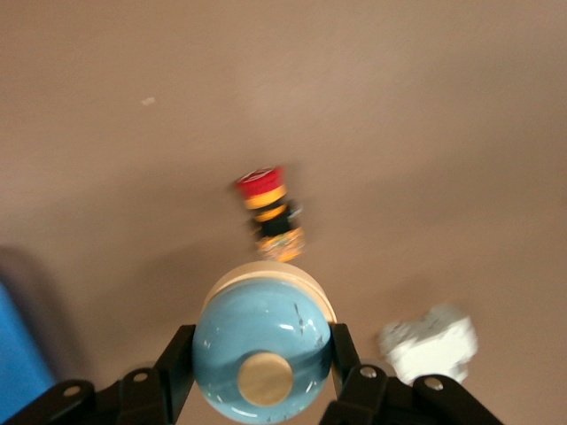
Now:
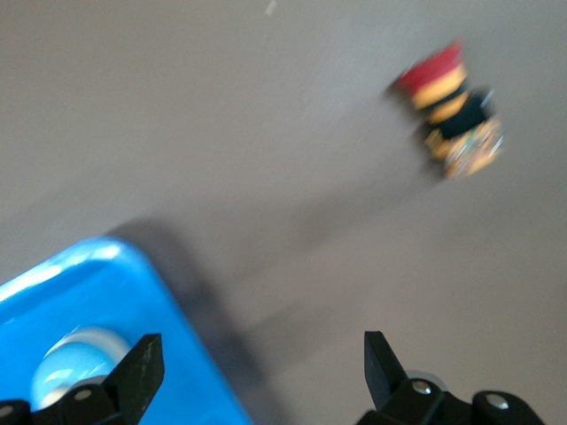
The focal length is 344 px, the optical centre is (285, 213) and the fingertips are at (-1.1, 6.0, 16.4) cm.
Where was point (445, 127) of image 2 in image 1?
[264, 227]
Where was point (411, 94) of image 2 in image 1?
[243, 197]
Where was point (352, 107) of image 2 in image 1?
[200, 194]
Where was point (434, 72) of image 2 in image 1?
[260, 187]
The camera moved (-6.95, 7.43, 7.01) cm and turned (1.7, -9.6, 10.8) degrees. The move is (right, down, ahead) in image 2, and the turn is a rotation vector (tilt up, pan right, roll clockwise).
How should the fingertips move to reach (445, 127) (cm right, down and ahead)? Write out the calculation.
In image 1: (264, 227)
Lens distortion: small
With the camera's turn undone = (264, 227) rotated by (-1.7, 9.6, -10.8) degrees = (325, 236)
Shift in x = 325 - 445 = -120 px
Pixels from centre = 325 - 285 = 40 px
Depth = (focal length * move right - pixels from centre * move ahead) / shift = (344 * (-6.95) - 40 * 7.01) / (-120) = (-2390.8 - 280.4) / (-120) = -2671.2 / (-120) = 22.3 cm
Right of the camera = (x - centre x) * depth / focal length = (445 - 285) * 22.3 / 344 = 10.4 cm
Down from the camera = (y - centre y) * depth / focal length = (127 - 213) * 22.3 / 344 = -5.6 cm
Offset = (right, down, depth) - fingertips = (10.4, -5.6, 22.3) - (-1.1, 6.0, 16.4) = (11.5, -11.6, 5.9) cm
Between the fingers? no
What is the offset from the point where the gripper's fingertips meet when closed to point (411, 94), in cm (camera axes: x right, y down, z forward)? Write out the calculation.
In image 1: (243, 197)
Lens distortion: small
With the camera's turn undone = (243, 197) rotated by (-1.7, 9.6, -10.8) degrees = (299, 210)
Shift in y = 210 - 94 = 116 px
Pixels from centre = 210 - 213 = -3 px
Depth = (focal length * move down - pixels from centre * move ahead) / shift = (344 * 7.43 - (-3) * 7.01) / 116 = (2555.92 - (-21.03)) / 116 = 2576.95 / 116 = 22.2 cm
Right of the camera = (x - centre x) * depth / focal length = (411 - 285) * 22.2 / 344 = 8.1 cm
Down from the camera = (y - centre y) * depth / focal length = (94 - 213) * 22.2 / 344 = -7.7 cm
Offset = (right, down, depth) - fingertips = (8.1, -7.7, 22.2) - (-1.1, 6.0, 16.4) = (9.2, -13.7, 5.8) cm
Between the fingers? no
